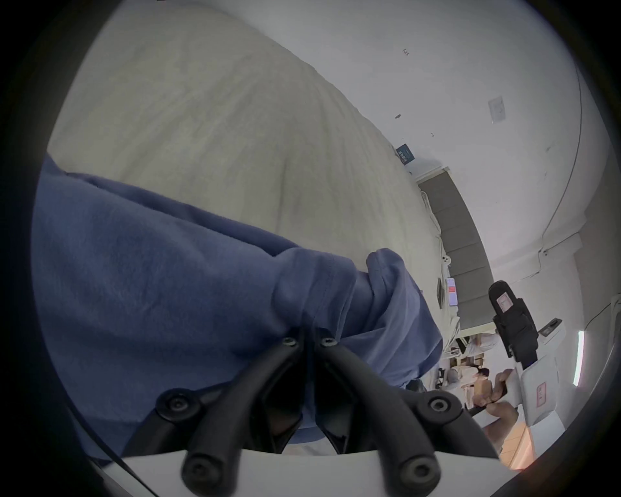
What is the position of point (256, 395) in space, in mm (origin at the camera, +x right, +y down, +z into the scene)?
(-19, 52, 50)

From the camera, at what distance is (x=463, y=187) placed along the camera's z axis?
1317mm

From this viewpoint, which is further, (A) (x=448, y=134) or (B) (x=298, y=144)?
(A) (x=448, y=134)

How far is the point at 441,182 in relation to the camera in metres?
1.10

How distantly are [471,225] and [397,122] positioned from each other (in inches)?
31.56

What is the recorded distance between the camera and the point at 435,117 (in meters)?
0.81

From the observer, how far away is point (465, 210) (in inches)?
36.25

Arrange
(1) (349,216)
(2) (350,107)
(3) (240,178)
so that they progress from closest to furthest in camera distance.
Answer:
(3) (240,178) → (1) (349,216) → (2) (350,107)

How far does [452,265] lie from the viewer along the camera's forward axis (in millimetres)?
891

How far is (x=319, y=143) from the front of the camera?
0.740ft

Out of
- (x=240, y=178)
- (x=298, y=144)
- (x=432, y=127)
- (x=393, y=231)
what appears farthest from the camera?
(x=432, y=127)

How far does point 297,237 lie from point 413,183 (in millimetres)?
1135

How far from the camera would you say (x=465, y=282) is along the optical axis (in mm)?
805

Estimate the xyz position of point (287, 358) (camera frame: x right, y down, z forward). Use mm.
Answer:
(-11, 50, 74)

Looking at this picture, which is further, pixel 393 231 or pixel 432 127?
pixel 432 127

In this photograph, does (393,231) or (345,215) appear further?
(393,231)

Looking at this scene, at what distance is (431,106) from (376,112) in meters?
0.38

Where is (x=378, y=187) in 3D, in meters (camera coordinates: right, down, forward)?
(0.143, -0.130, 0.357)

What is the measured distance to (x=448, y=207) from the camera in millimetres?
1010

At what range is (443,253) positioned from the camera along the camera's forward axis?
0.90 meters

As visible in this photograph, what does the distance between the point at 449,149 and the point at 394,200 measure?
1192 mm

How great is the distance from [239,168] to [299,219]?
6.4 cm

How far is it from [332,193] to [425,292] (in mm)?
409
